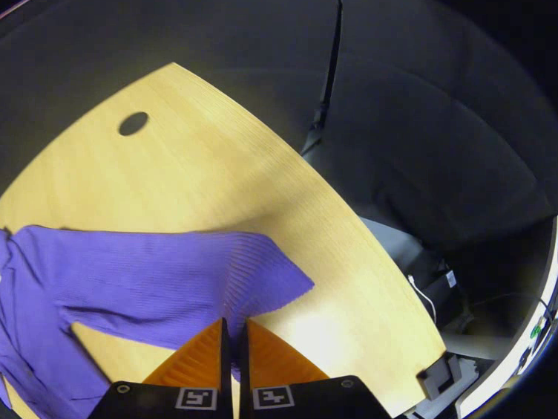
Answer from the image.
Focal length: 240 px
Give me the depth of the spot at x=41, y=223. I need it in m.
0.236 metres.
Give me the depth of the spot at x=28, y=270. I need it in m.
0.193 metres.
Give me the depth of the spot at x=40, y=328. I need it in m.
0.156 metres.
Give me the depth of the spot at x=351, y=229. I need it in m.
0.249 metres.
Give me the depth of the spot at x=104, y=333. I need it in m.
0.185 metres.
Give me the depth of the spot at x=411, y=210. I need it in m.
0.835 metres.
